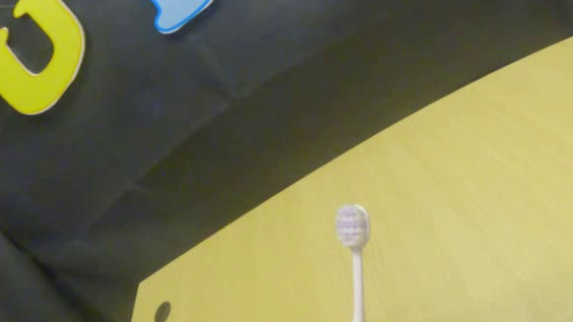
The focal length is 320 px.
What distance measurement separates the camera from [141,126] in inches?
22.31

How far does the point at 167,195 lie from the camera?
0.664m

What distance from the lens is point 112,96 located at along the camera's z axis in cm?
52.7

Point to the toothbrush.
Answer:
[355,279]

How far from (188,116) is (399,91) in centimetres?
36.3

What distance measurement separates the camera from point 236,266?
0.491m

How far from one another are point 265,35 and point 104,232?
2.150ft

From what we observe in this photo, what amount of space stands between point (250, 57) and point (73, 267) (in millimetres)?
747

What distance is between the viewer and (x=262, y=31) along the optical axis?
0.465 meters

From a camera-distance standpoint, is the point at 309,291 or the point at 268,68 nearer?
the point at 309,291

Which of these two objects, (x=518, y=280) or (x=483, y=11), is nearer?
(x=518, y=280)

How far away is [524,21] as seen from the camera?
432mm

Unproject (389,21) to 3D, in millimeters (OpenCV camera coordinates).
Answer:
(143, -257, 450)

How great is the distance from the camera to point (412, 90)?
523mm

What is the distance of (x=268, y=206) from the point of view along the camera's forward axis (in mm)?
588

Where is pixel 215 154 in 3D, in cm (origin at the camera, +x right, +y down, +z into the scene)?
(-13.3, -1.9, 60.2)

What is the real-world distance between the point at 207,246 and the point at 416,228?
1.389 feet

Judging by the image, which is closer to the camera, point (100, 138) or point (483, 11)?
point (483, 11)
